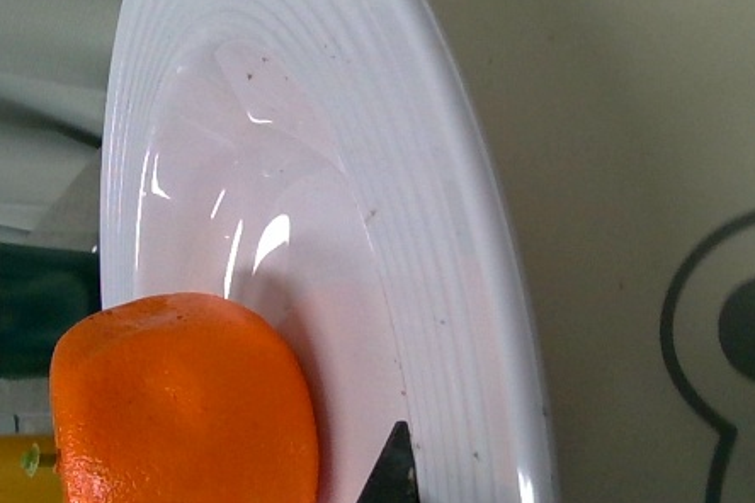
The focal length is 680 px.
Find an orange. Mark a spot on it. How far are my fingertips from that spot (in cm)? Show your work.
Where the fingertips would meet: pixel (421, 438), depth ≈ 10.0 cm
Orange: pixel (184, 418), depth ≈ 14.2 cm
Forward = object depth - fingertip depth = 14.2 - 10.0 = 4.2 cm
Right of the fingertips ≈ -4.6 cm
Down from the fingertips ≈ 0.5 cm
Distance = √(forward² + right² + down²) = √(4.2² + (-4.6)² + 0.5²) = 6.2 cm
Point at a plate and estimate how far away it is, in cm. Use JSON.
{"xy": [296, 169], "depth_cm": 15.7}
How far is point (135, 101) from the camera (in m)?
0.20
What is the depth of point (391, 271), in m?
0.08
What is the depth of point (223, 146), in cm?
17.8
